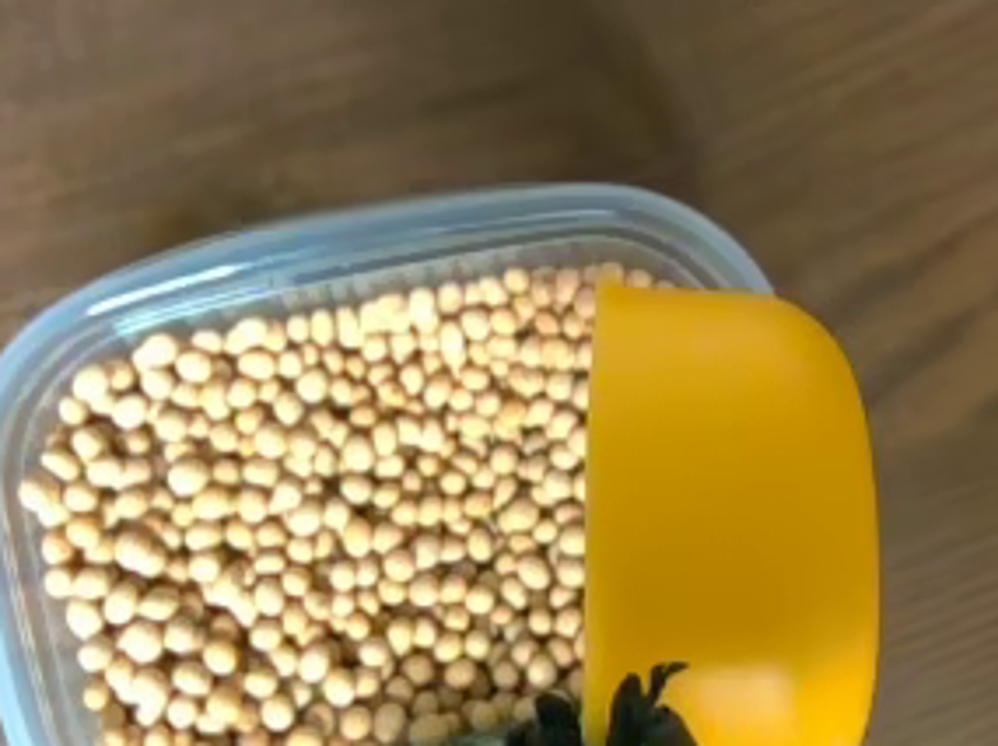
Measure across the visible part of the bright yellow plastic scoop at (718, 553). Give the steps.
Actual span ≈ 3.0 cm
Endpoints: (588, 551), (876, 556)
Span in pixels = √((876 − 588)² + (556 − 551)²) = 288 px
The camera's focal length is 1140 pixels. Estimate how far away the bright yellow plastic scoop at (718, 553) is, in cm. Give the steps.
Depth = focal length × actual span ÷ span in pixels = 1140 × 3.0 ÷ 288 = 11.9 cm
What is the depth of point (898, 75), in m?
0.306
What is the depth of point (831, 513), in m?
0.114
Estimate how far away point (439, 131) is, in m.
0.289
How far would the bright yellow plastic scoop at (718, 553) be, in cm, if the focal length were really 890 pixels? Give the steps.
Depth = focal length × actual span ÷ span in pixels = 890 × 3.0 ÷ 288 = 9.3 cm
